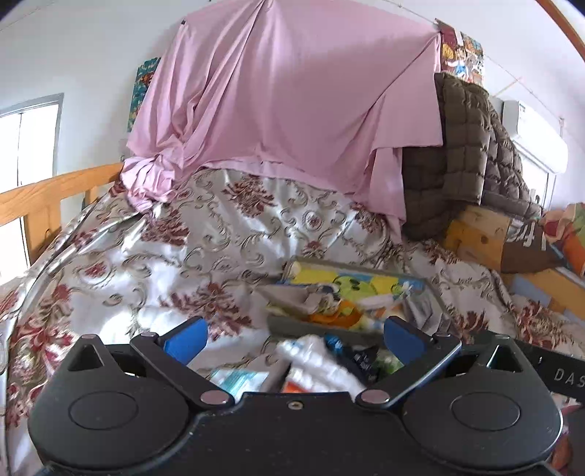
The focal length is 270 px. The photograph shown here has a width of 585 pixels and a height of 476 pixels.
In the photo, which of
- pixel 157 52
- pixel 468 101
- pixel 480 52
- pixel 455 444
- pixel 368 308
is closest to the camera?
pixel 455 444

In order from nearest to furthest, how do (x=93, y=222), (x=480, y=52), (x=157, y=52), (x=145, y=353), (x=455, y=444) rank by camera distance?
(x=455, y=444)
(x=145, y=353)
(x=93, y=222)
(x=157, y=52)
(x=480, y=52)

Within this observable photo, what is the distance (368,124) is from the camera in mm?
1052

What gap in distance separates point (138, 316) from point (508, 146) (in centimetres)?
124.5

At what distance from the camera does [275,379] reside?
1.054ft

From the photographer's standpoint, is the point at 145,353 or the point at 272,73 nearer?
the point at 145,353

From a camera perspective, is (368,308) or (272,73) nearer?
(368,308)

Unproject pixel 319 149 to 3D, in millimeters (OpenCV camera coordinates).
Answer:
(100, -432, 1087)

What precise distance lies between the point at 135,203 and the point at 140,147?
0.52 meters

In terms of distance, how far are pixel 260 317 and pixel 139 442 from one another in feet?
1.49

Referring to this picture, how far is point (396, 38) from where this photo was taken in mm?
984

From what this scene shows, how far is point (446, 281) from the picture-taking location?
59.1 cm

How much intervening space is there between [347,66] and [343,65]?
0.02 meters

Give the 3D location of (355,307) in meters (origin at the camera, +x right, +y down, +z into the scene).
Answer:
(0.107, 0.097, 0.473)

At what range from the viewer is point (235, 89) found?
3.192 feet

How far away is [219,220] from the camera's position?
671mm

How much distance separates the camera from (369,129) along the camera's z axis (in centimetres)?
104.0

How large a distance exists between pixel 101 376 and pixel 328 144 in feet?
3.80

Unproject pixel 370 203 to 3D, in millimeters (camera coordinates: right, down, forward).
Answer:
(255, -167, 904)

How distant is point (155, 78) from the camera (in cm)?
89.7

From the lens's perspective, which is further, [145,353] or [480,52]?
[480,52]

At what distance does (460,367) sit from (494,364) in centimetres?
1.5

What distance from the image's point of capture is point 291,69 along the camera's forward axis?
0.98 metres
